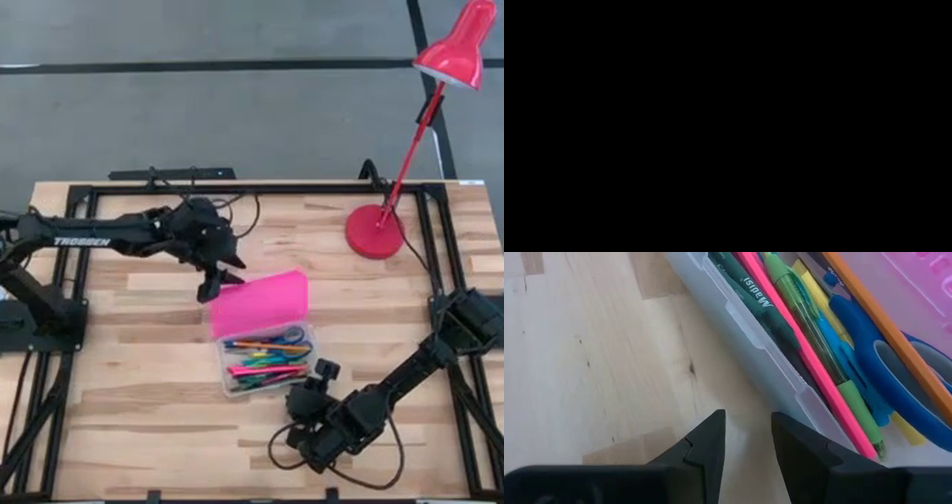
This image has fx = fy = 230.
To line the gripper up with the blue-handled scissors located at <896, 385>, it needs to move 6.0 cm to the right.
